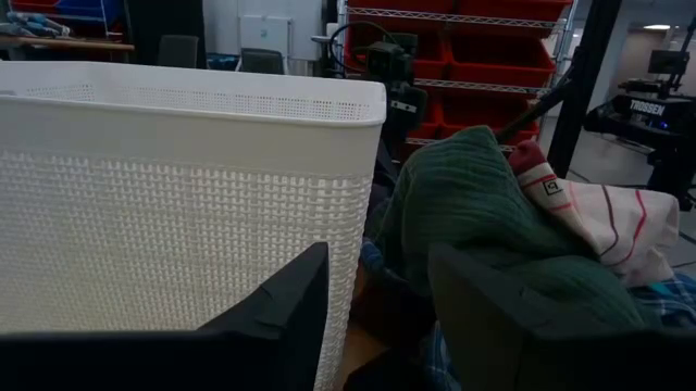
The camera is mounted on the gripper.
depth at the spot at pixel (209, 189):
15.2 centimeters.
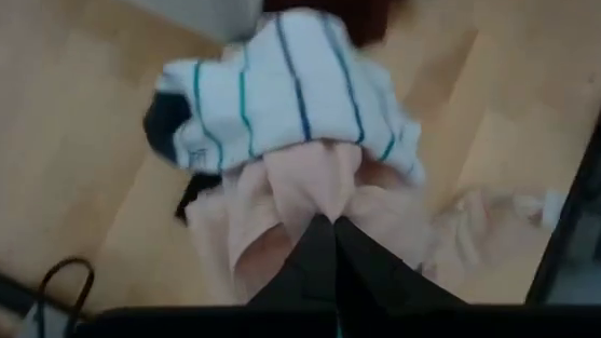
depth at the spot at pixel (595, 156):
38.1 centimeters.
